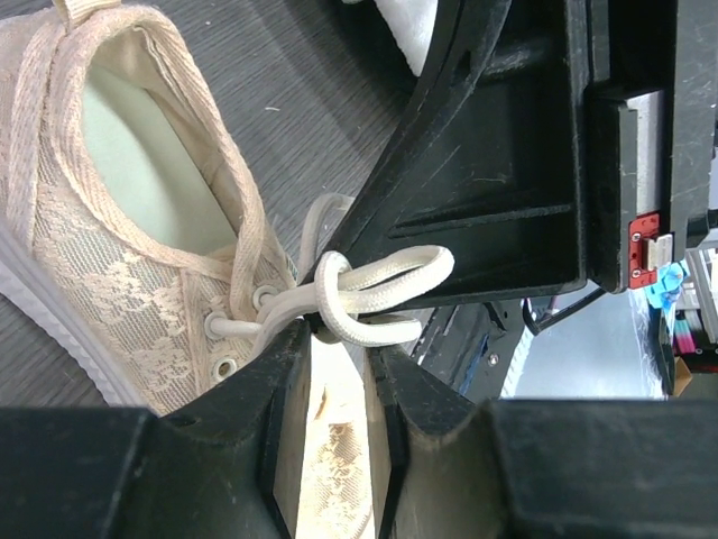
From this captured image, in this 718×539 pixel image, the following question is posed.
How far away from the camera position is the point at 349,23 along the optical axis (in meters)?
0.319

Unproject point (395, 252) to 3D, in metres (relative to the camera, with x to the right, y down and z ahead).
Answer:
(0.010, -0.005, 0.133)

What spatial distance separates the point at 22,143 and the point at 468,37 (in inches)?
4.24

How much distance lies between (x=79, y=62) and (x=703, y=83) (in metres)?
0.136

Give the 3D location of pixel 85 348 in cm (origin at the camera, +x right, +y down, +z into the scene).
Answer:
(-8.7, 2.5, 15.1)

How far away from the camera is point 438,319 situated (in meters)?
0.352

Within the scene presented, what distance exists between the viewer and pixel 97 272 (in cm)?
12.4

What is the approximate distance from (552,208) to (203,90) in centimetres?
9.8

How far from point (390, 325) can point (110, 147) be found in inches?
3.61

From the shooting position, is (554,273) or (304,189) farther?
(304,189)

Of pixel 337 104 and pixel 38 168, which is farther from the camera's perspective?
pixel 337 104

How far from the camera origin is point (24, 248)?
123 mm

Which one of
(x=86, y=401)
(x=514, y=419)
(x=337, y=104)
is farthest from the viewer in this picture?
(x=337, y=104)

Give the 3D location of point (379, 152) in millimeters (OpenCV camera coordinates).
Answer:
(14, -78, 326)

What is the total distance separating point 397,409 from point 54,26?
113 millimetres

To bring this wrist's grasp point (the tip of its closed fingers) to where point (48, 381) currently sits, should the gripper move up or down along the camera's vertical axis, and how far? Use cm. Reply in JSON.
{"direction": "down", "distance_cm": 2.1}

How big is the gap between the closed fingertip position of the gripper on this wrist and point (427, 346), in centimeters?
20.1

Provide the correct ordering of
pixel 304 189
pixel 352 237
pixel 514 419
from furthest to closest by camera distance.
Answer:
pixel 304 189, pixel 352 237, pixel 514 419

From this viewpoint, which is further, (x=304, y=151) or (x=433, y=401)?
(x=304, y=151)

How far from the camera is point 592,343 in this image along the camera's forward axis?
593 millimetres

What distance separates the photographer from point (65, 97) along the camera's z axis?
0.348 ft

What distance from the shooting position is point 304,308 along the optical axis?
0.431ft

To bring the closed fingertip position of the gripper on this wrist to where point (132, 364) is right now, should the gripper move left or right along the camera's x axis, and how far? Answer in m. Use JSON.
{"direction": "left", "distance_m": 0.057}

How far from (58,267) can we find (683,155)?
0.504 ft

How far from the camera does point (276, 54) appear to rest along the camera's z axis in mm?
267

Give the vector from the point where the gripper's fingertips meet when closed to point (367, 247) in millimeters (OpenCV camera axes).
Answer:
(10, -25, -15)

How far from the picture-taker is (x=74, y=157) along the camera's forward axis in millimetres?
111
